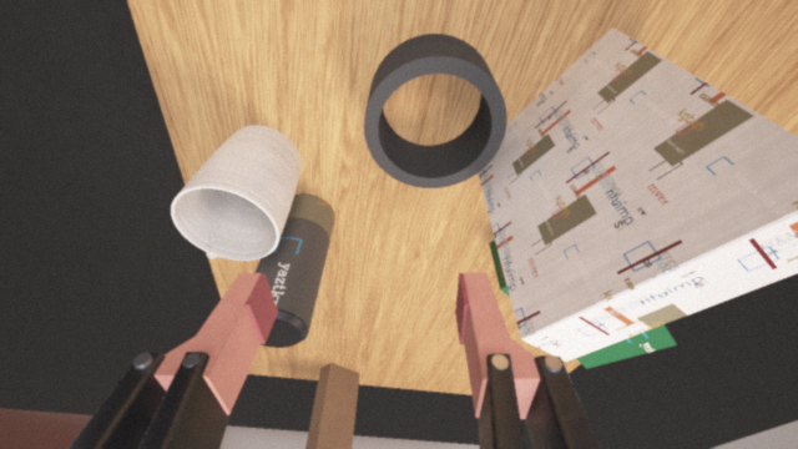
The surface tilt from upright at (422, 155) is 0 deg.
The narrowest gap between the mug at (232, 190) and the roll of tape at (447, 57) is 2.8 inches.
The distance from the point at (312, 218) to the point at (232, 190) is 3.7 inches.
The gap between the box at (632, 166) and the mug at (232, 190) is 5.8 inches.
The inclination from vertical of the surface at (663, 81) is 0 deg.
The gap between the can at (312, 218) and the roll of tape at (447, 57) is 3.5 inches.
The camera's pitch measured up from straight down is 43 deg.
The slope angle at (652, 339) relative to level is 0 deg.
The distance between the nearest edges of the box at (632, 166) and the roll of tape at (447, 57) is 0.5 inches.
